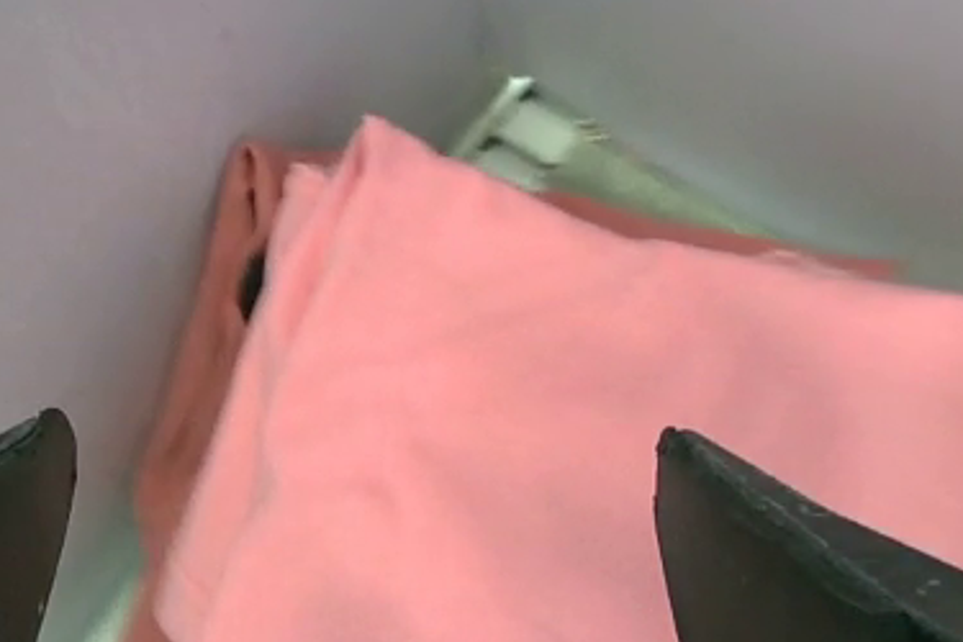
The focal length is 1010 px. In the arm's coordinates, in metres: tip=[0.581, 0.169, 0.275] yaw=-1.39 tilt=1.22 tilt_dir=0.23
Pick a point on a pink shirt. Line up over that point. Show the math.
Pink shirt: pixel (615, 527)
Spot straight below the gripper: (456, 563)
Offset right in the picture ≈ 0.046 m
Offset up in the picture ≈ 0.011 m
Picture right, in the arm's axes = (cos(yaw), sin(yaw)) = (cos(-1.39), sin(-1.39)) = (0.180, -0.984)
Picture up, in the arm's axes = (-sin(yaw), cos(yaw)) = (0.984, 0.180)
Move = offset right × picture right + offset up × picture up = 0.046 × (0.180, -0.984) + 0.011 × (0.984, 0.180) = (0.019, -0.043) m
Goal = tip + move = (0.581, 0.169) + (0.019, -0.043) = (0.600, 0.126) m
Length of the move = √(0.019² + (-0.043)²) = 0.047 m
Already lined up (within 0.02 m)? 0.047 ≥ 0.02, so no
